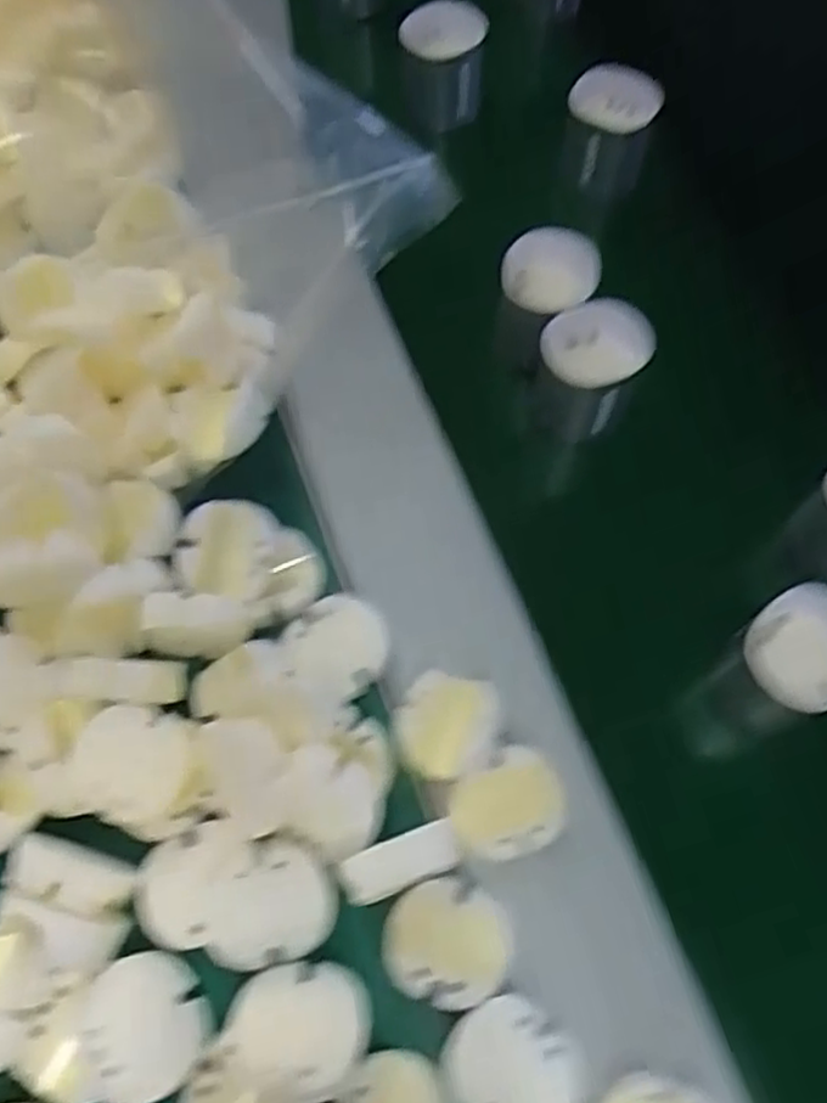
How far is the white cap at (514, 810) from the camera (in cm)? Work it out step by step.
Endpoints: (447, 804), (566, 804)
True size: about 2.9 cm
Size in the image = 566 - 447 = 119 px
Focal length: about 880 px
Depth = focal length * true size / size in the image = 880 * 2.9 / 119 = 21.4 cm
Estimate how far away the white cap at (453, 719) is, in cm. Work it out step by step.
Endpoints: (441, 671), (441, 782)
True size: about 2.8 cm
Size in the image = 782 - 671 = 111 px
Depth = focal length * true size / size in the image = 880 * 2.8 / 111 = 22.2 cm
